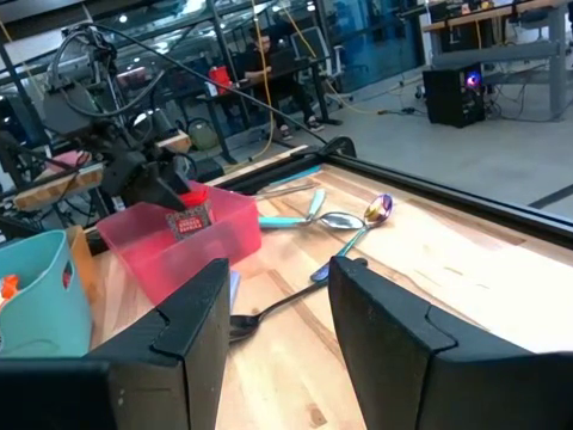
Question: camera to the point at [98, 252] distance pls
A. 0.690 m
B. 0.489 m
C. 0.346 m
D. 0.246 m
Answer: A. 0.690 m

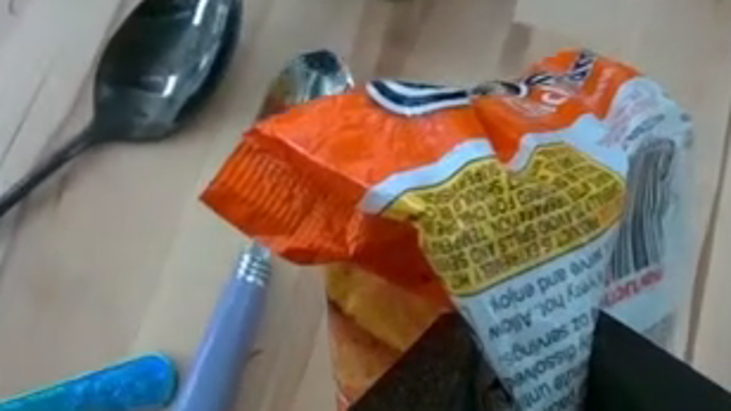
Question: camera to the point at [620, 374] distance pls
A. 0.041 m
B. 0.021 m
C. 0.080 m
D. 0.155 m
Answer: C. 0.080 m

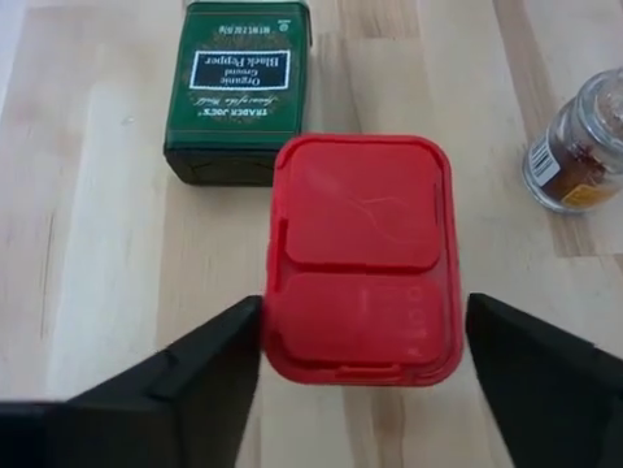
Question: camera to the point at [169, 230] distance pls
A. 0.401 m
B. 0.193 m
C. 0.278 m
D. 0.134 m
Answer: B. 0.193 m

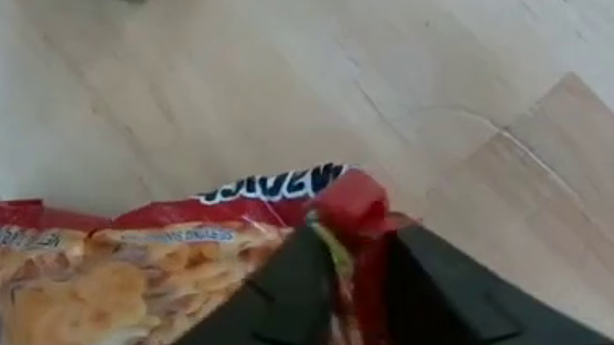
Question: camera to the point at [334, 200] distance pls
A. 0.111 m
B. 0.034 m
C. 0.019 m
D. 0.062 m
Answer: A. 0.111 m

